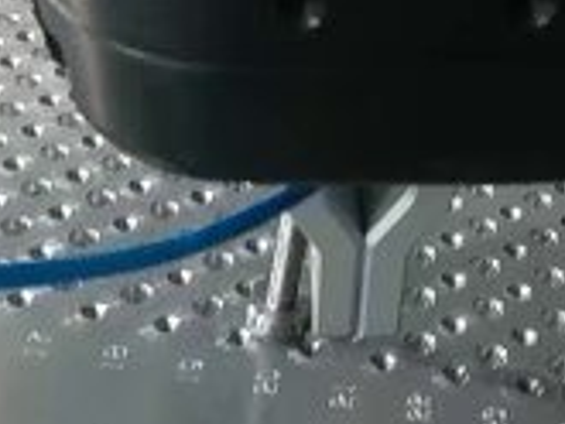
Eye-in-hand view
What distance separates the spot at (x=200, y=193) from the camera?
That's 32.8 centimetres.

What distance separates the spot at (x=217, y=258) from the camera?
That's 30.6 centimetres.

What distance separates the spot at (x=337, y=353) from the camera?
That's 27.9 centimetres.

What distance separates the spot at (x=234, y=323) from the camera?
That's 28.3 centimetres.

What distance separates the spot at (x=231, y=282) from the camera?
That's 29.6 centimetres.

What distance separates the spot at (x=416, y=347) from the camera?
That's 29.0 centimetres.

